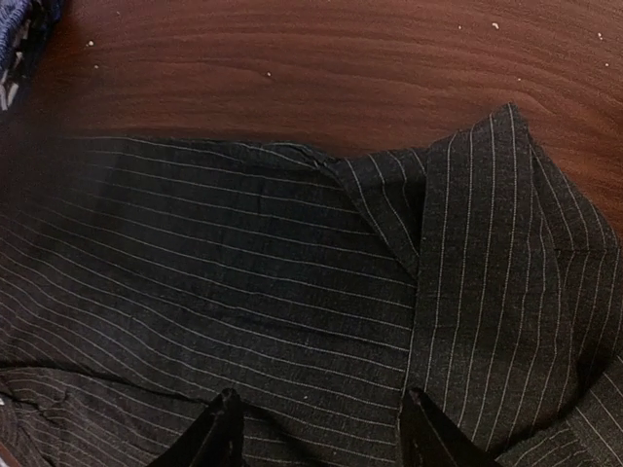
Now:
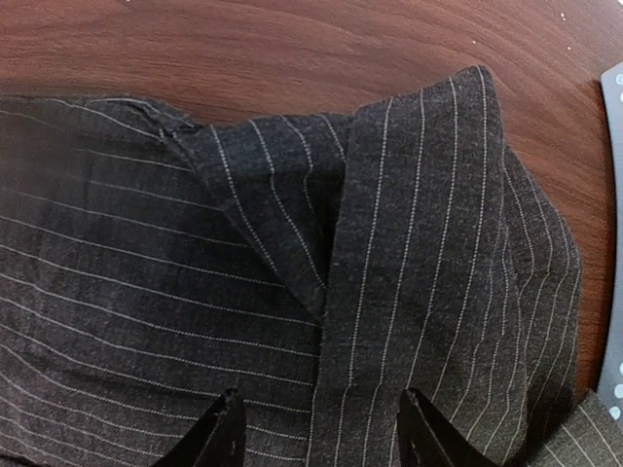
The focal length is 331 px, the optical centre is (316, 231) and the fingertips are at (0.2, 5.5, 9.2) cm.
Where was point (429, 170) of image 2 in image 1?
[478, 176]
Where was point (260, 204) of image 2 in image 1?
[377, 203]
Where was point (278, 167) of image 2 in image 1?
[387, 180]
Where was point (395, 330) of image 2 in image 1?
[465, 284]
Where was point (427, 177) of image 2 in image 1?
[477, 181]
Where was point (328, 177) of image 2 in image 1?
[416, 185]
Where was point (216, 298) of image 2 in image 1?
[349, 265]
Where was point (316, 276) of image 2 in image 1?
[413, 248]
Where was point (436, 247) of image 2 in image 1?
[487, 225]
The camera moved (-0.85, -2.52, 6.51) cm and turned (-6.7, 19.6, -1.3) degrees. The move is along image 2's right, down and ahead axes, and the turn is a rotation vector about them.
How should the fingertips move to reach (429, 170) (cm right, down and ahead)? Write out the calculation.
In image 1: (478, 176)
Lens distortion: too large to triangulate
Depth ~ 9.8 cm
Right of the camera ~ 3.6 cm
Down from the camera ~ -1.9 cm
Offset = (right, down, depth) - fingertips = (3.6, -1.9, 9.8) - (0.2, 5.5, 9.2) = (3.4, -7.4, 0.6) cm
Between the fingers? no
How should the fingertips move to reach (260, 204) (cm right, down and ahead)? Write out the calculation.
In image 1: (377, 203)
Lens distortion: small
Without the rotation = (377, 203) rotated by (6.7, -19.6, 1.3) degrees = (264, 163)
Disparity in y = 163 - 204 = -41 px
Pixels from centre = 163 - 231 = -68 px
Depth = (focal length * move down - pixels from centre * move ahead) / disparity = (331 * (-2.52) - (-68) * 6.51) / (-41) = (-834.12 - (-442.68)) / (-41) = -391.44 / (-41) = 9.5 cm
Right of the camera = (x - centre x) * depth / focal length = (260 - 316) * 9.5 / 331 = -1.6 cm
Down from the camera = (y - centre y) * depth / focal length = (204 - 231) * 9.5 / 331 = -0.8 cm
Offset = (right, down, depth) - fingertips = (-1.6, -0.8, 9.5) - (0.2, 5.5, 9.2) = (-1.8, -6.3, 0.3) cm
Between the fingers? no
